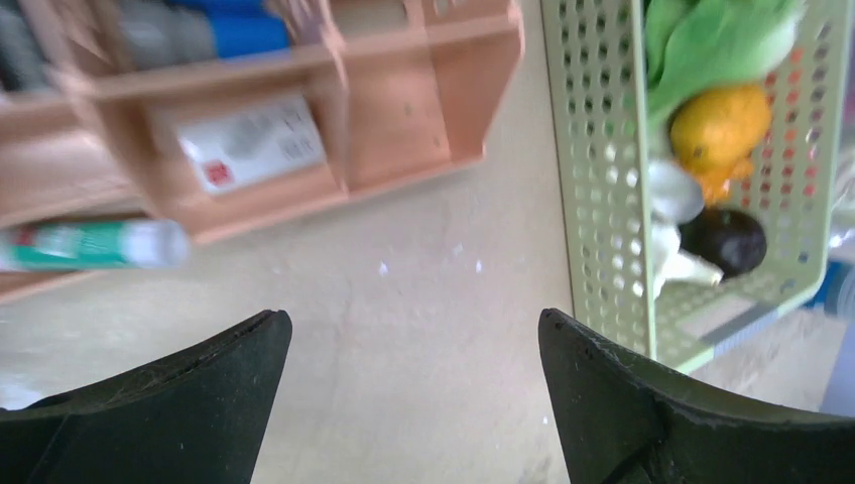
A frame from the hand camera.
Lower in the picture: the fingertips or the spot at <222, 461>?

The spot at <222, 461>.

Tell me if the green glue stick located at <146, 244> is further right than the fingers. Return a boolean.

False

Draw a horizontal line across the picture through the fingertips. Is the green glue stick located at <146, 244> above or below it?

Above.

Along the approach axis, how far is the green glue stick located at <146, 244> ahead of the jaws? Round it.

0.03 m.

